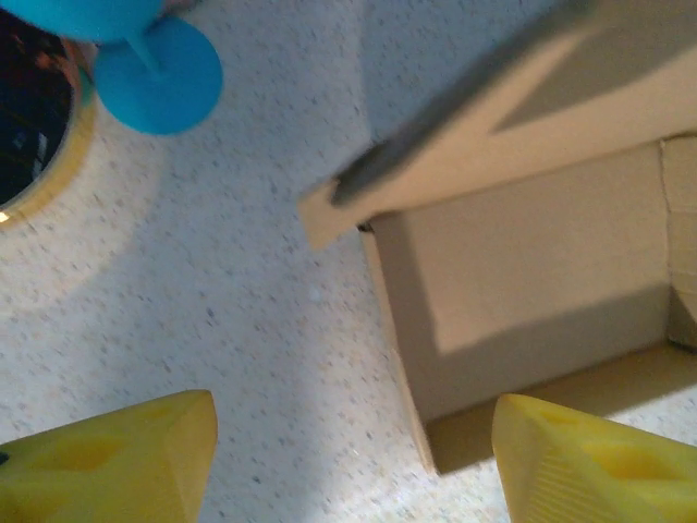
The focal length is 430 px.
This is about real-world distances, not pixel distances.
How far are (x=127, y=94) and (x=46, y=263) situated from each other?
0.364 feet

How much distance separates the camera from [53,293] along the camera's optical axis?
24.6cm

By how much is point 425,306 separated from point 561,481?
0.19m

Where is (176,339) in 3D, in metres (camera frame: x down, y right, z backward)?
(0.047, -0.103, -0.254)

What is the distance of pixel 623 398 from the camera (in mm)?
255

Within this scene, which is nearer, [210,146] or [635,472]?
[635,472]

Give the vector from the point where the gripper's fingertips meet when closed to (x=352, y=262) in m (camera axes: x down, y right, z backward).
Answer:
(-0.034, 0.001, -0.178)

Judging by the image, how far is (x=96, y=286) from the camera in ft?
0.82

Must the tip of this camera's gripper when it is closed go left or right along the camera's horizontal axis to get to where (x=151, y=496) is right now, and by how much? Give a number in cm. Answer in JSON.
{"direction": "left", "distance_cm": 3.3}

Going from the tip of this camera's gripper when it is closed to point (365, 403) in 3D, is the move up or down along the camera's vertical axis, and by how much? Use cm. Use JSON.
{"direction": "down", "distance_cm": 5.6}

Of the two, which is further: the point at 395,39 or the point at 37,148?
the point at 395,39

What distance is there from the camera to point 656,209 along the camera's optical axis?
26.9 centimetres

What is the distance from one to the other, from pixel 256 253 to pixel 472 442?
0.17 metres

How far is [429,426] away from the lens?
26.6 cm

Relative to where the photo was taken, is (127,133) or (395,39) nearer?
(127,133)

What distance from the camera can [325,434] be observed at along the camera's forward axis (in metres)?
0.26

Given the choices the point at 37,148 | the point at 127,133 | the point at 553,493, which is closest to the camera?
the point at 553,493

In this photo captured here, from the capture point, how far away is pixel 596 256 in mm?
270

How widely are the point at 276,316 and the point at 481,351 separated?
13.1 centimetres

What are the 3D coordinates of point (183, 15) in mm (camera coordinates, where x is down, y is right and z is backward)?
(-153, -103, -262)

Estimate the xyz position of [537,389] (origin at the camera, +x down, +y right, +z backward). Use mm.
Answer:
(84, 124, -277)

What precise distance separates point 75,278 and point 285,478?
0.17 m

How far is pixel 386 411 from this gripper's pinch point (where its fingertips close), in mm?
188

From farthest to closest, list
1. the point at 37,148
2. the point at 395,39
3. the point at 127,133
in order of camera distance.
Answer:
the point at 395,39, the point at 127,133, the point at 37,148

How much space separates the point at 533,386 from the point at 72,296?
29.2cm

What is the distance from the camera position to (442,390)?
0.27m

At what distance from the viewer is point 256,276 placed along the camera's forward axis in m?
0.26
